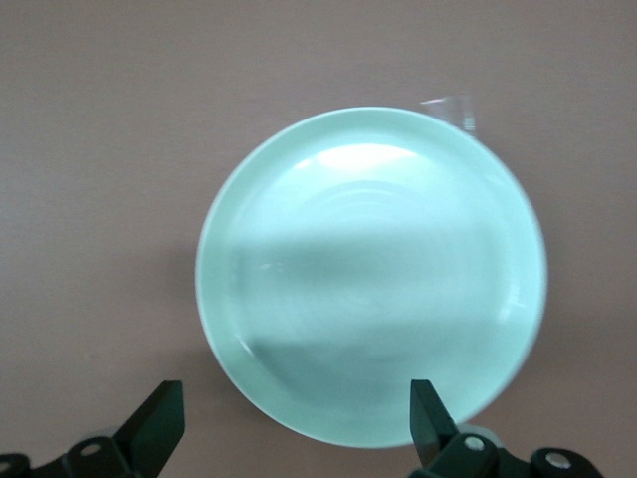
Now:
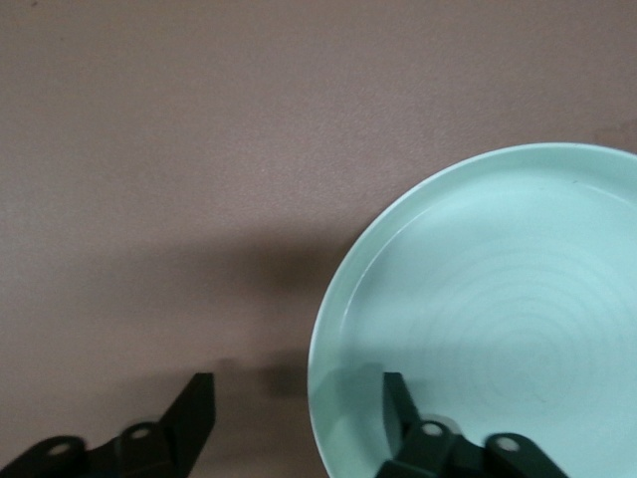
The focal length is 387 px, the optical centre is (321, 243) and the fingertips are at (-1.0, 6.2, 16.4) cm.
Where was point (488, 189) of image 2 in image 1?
[328, 144]
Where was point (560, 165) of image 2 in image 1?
[377, 124]
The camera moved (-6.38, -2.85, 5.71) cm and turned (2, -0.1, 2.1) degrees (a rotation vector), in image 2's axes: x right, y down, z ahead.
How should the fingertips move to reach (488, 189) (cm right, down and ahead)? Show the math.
In image 1: (328, 144)
Lens distortion: small
Corrected for the turn = (328, 144) rotated by (-2, 0.1, -2.1) degrees = (325, 158)
Parallax in x = 325 - 488 = -163 px
Pixels from centre = 325 - 321 = 4 px
Depth = (focal length × move right - pixels from centre × move ahead) / parallax = (387 × (-6.38) - 4 × 5.71) / (-163) = (-2469.06 - 22.84) / (-163) = -2491.9 / (-163) = 15.3 cm
Right of the camera = (x - centre x) × depth / focal length = (488 - 321) × 15.3 / 387 = 6.6 cm
Down from the camera = (y - centre y) × depth / focal length = (189 - 243) × 15.3 / 387 = -2.1 cm
Offset = (right, down, depth) - fingertips = (6.6, -2.1, 15.3) - (-1.0, 6.2, 16.4) = (7.6, -8.3, -1.1) cm
Between the fingers? no
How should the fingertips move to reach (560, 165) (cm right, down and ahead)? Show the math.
In image 1: (377, 124)
Lens distortion: small
Corrected for the turn = (377, 124) rotated by (-2, 0.1, -2.1) degrees = (373, 137)
Parallax in x = 373 - 560 = -187 px
Pixels from centre = 373 - 321 = 52 px
Depth = (focal length × move right - pixels from centre × move ahead) / parallax = (387 × (-6.38) - 52 × 5.71) / (-187) = (-2469.06 - 296.92) / (-187) = -2765.98 / (-187) = 14.8 cm
Right of the camera ≈ 9.3 cm
Down from the camera ≈ -3.0 cm
Offset = (right, down, depth) - fingertips = (9.3, -3.0, 14.8) - (-1.0, 6.2, 16.4) = (10.3, -9.2, -1.6) cm
Between the fingers? no
